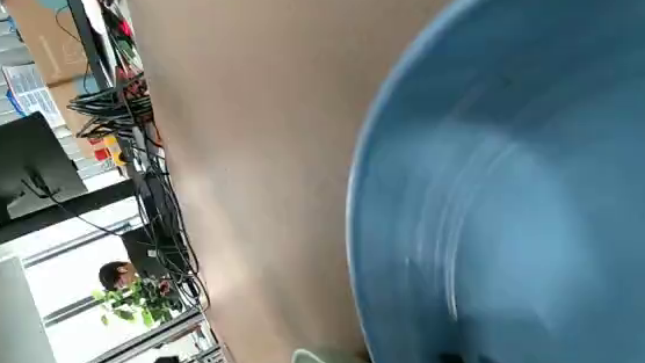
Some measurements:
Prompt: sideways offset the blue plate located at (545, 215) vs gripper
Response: Right: 58 mm

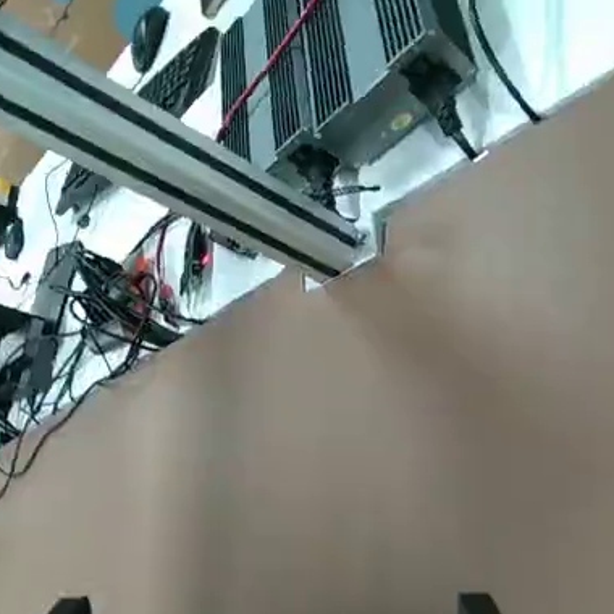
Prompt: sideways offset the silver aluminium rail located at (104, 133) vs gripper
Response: Left: 107 mm

